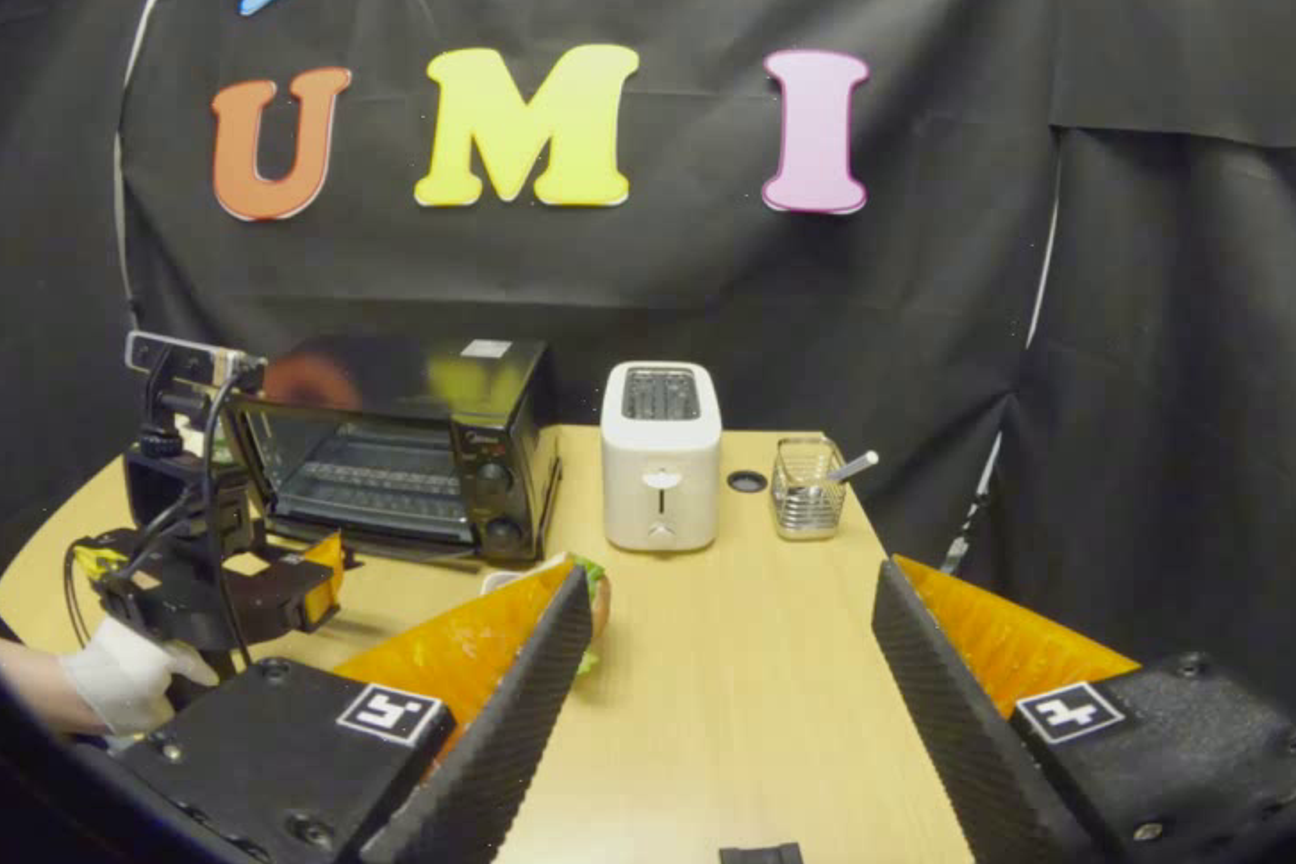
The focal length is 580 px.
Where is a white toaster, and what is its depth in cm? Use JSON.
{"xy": [661, 411], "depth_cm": 58.9}
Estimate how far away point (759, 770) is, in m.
0.327
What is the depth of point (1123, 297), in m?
0.694
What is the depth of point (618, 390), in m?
0.625
